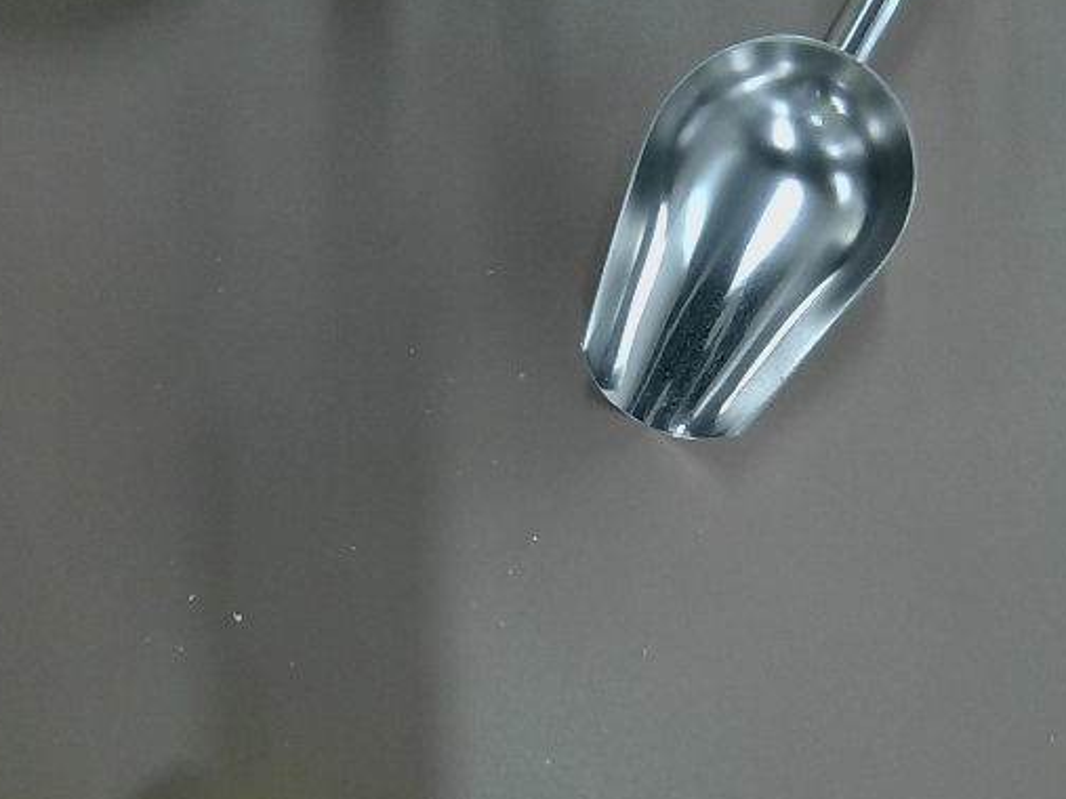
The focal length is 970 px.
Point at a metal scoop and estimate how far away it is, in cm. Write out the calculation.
Pixel: (772, 181)
Edges: (648, 136), (905, 222)
Size in pixels = √((905 − 648)² + (222 − 136)²) = 271 px
Actual size ≈ 9.7 cm
Depth = focal length × actual size / size in pixels = 970 × 9.7 / 271 = 34.7 cm
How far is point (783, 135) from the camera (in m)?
0.36
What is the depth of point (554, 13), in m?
0.38
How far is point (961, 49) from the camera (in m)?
0.39
